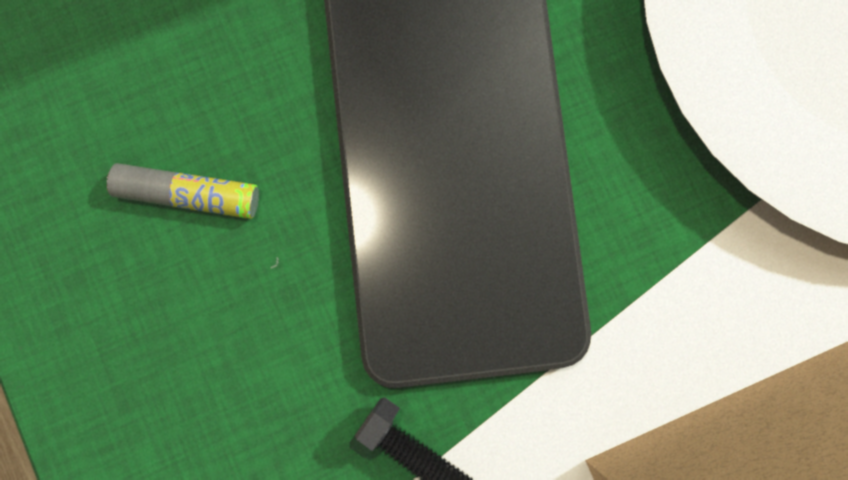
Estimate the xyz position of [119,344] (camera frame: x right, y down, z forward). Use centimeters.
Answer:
(-9.4, 3.2, 23.2)

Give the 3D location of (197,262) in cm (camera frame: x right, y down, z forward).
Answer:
(-7.1, 0.7, 23.5)

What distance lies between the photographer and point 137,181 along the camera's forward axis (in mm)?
227

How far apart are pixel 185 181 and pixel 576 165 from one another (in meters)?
0.122

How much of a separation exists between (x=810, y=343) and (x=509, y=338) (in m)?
0.095

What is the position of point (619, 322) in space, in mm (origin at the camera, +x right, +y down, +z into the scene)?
(61, 26, 235)

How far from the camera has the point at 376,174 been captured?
230mm

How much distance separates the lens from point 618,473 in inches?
8.02

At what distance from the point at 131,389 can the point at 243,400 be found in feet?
0.113

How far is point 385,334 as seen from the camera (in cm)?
22.5

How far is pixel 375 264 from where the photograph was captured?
0.227 m

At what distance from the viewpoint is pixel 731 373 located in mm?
234

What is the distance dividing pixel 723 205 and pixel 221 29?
17.1cm

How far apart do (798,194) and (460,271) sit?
0.103 m

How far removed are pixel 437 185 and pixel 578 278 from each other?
0.168 ft

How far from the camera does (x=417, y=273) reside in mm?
227

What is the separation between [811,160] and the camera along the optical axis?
0.753ft

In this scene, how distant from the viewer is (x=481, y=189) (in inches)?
9.06
